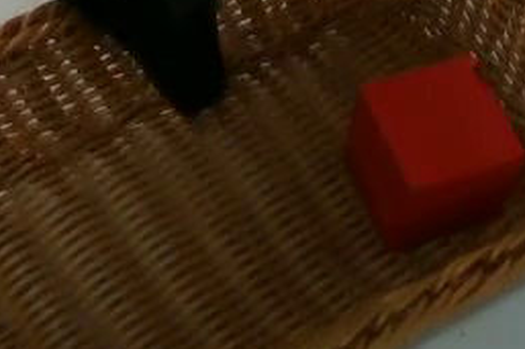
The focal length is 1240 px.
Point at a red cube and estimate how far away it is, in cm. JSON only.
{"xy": [436, 156], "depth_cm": 45.8}
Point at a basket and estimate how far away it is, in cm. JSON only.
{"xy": [97, 284], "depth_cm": 48.6}
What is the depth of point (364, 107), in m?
0.470
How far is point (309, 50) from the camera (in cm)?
54.5
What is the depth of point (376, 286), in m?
0.493
